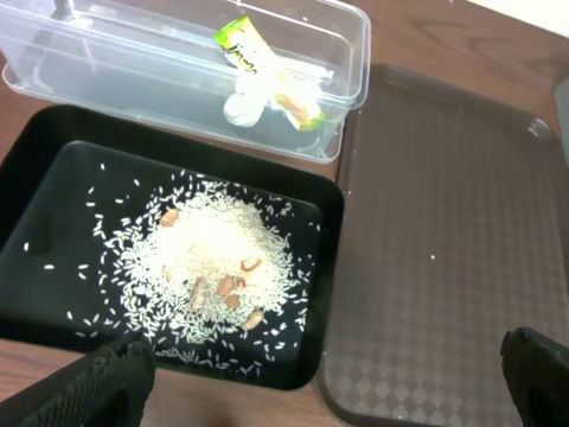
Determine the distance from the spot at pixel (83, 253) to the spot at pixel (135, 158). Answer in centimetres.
9.8 cm
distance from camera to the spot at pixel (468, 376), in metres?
0.341 m
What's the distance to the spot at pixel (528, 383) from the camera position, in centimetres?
8.0 cm
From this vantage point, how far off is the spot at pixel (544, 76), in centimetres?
55.3 cm
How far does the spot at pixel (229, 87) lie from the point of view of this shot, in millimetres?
329 mm
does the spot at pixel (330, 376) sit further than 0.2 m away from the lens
yes
